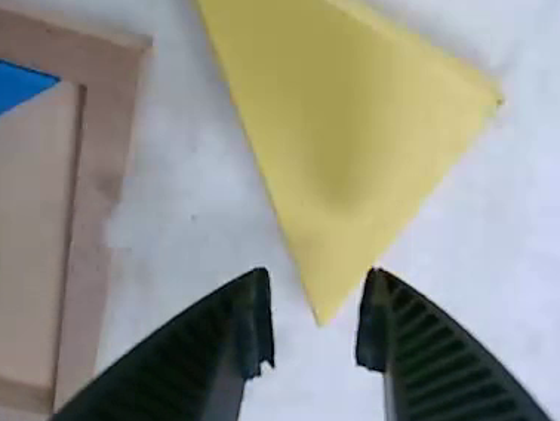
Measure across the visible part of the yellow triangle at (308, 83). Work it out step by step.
Actual size: about 3.9 cm
Edge pixels: (237, 111), (428, 38)
Apparent size = sqrt((428 - 237)^2 + (111 - 38)^2) = 204 px
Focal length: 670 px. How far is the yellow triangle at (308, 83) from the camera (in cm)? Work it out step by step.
Depth = focal length * actual size / apparent size = 670 * 3.9 / 204 = 12.8 cm
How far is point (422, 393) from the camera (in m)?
0.095
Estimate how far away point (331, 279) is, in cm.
15.0
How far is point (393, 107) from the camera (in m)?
0.126
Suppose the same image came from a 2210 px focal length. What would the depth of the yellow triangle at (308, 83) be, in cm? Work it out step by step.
Depth = focal length * actual size / apparent size = 2210 * 3.9 / 204 = 42.2 cm
